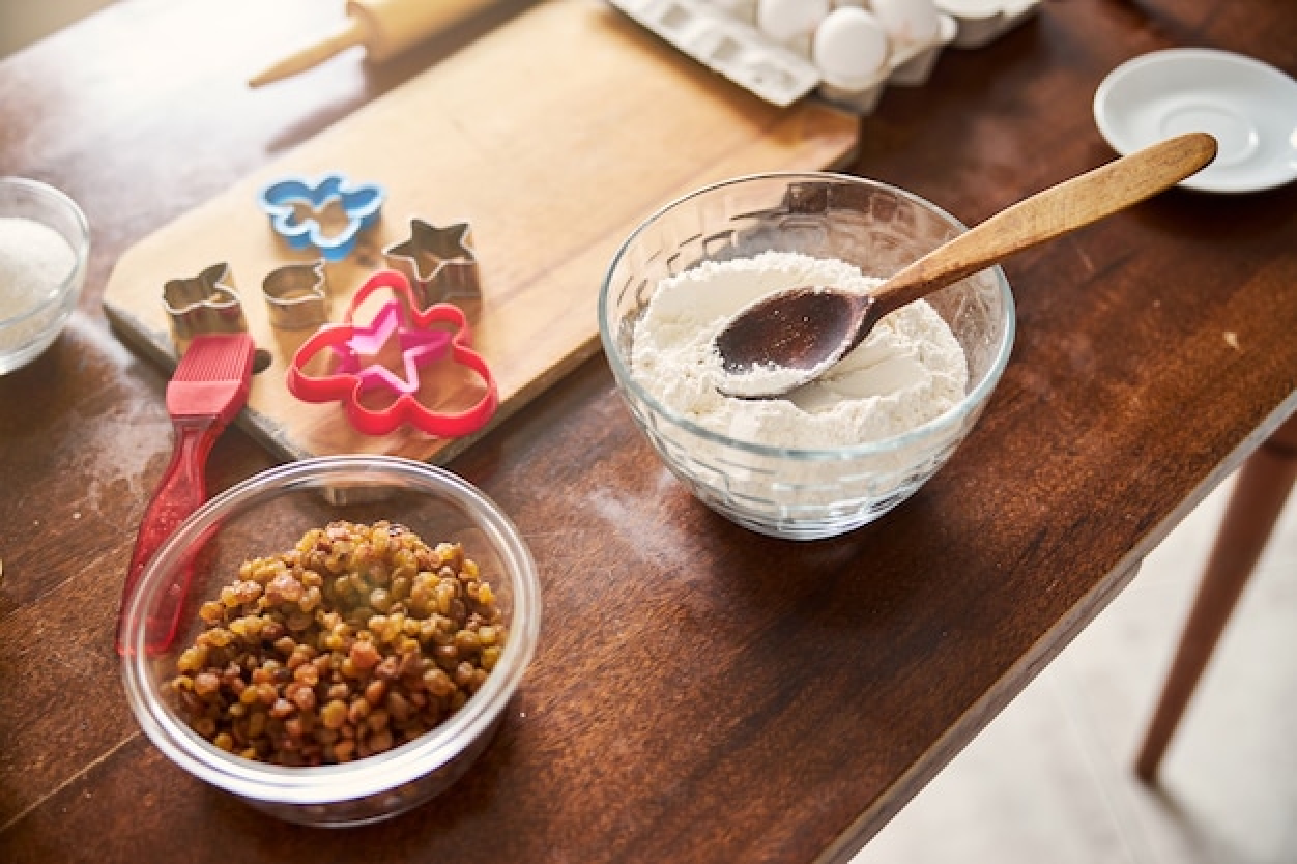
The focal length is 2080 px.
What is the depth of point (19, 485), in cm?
92.2
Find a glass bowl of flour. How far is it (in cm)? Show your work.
Location: (836, 413)
Opposite edges: (603, 284), (981, 409)
Size in pixels = √((981 - 603)² + (409 - 284)²) = 398 px
Actual size ≈ 16.8 cm
Depth = focal length × actual size / size in pixels = 2080 × 16.8 / 398 = 87.8 cm
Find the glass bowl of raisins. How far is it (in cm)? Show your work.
Location: (332, 639)
Opposite edges: (133, 701), (535, 572)
Size in pixels = √((535 - 133)² + (701 - 572)²) = 422 px
Actual size ≈ 16.5 cm
Depth = focal length × actual size / size in pixels = 2080 × 16.5 / 422 = 81.3 cm
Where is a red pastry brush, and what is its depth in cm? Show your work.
Location: (183, 475)
Opposite edges: (125, 649), (224, 334)
Size in pixels = √((224 - 125)² + (649 - 334)²) = 330 px
Actual size ≈ 14.6 cm
Depth = focal length × actual size / size in pixels = 2080 × 14.6 / 330 = 92.0 cm
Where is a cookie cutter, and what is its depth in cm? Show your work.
Location: (415, 357)
Opposite edges: (299, 349), (494, 380)
Size in pixels = √((494 - 299)² + (380 - 349)²) = 197 px
Actual size ≈ 8.9 cm
Depth = focal length × actual size / size in pixels = 2080 × 8.9 / 197 = 94.0 cm
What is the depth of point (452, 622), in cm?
81.7
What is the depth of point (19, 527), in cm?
90.6
